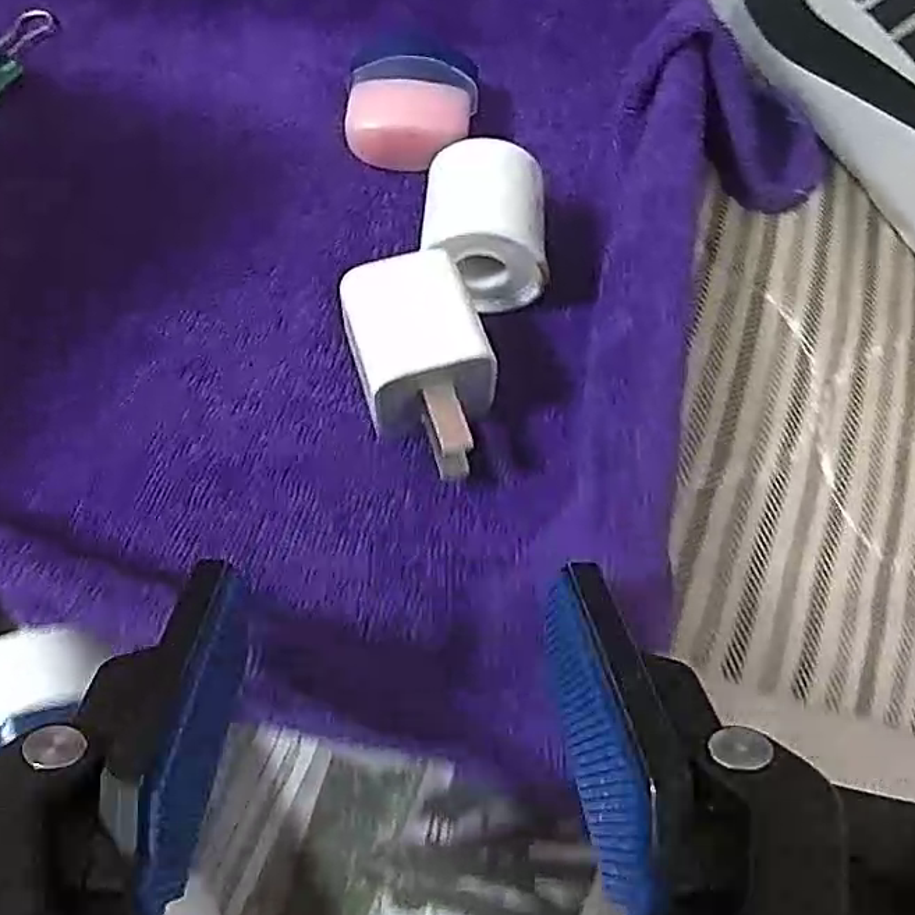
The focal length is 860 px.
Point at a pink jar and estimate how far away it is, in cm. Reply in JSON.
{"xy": [408, 103], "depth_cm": 22.0}
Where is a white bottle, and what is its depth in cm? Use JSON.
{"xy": [17, 678], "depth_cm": 13.0}
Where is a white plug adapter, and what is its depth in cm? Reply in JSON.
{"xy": [418, 347], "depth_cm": 16.9}
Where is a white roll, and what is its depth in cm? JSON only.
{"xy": [486, 219], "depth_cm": 18.4}
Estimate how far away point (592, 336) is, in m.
0.185
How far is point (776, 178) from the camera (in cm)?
22.5
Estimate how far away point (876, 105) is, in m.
0.191
